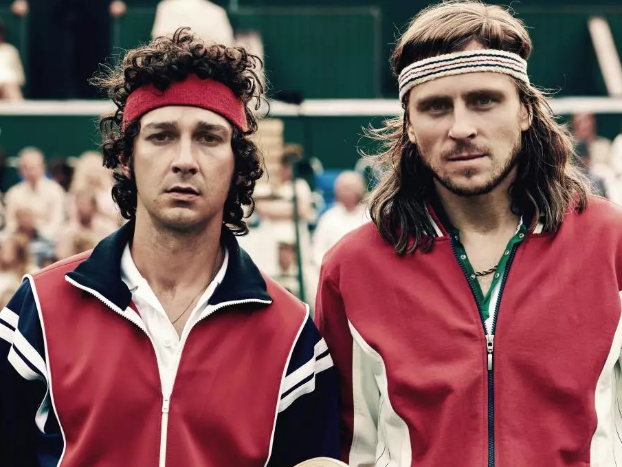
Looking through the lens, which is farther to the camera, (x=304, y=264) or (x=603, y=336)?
(x=304, y=264)

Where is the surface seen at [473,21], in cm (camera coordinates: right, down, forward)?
(44, -57, 427)

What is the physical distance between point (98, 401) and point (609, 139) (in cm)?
1341

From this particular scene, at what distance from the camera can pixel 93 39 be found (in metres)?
16.2

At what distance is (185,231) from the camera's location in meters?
4.35

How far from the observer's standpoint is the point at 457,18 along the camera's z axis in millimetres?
4301

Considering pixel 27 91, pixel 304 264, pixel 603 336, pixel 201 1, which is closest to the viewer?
pixel 603 336

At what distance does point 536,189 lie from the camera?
4296 millimetres

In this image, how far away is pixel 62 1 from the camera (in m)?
16.2

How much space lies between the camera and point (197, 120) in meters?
4.34

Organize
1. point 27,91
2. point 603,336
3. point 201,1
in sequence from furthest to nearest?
1. point 27,91
2. point 201,1
3. point 603,336

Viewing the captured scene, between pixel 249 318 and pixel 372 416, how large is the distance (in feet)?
1.44

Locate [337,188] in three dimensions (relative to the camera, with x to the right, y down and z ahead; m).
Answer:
(0.22, -0.38, 13.03)

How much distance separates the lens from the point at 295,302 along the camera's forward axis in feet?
14.7

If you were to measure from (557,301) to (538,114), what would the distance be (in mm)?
556

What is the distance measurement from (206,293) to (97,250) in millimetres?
334

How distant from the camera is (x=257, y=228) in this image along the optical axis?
41.4ft

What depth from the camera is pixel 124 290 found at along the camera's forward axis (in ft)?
14.2

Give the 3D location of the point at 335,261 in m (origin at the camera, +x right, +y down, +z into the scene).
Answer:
(0.07, 0.08, 4.41)

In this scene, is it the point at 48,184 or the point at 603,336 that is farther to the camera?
the point at 48,184

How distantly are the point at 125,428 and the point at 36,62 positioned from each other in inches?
546

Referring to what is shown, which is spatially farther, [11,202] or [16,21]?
[16,21]

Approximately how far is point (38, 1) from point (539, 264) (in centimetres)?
1323
